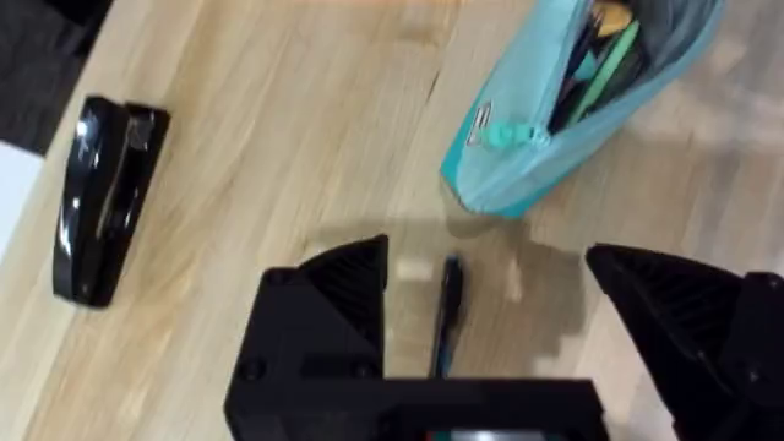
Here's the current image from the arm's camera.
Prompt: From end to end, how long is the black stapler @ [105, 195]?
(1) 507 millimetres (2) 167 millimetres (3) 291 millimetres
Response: 2

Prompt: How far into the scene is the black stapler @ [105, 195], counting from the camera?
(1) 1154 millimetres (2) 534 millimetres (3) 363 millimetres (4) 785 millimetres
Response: 3

